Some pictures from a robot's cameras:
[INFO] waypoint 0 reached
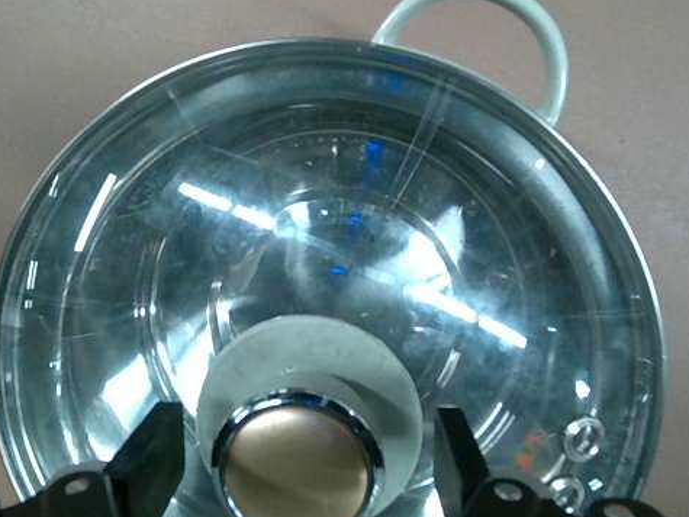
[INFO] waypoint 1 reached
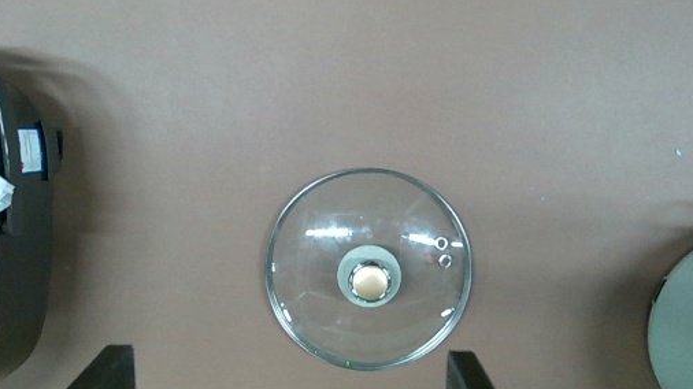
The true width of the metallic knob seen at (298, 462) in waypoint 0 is 5.9 cm.
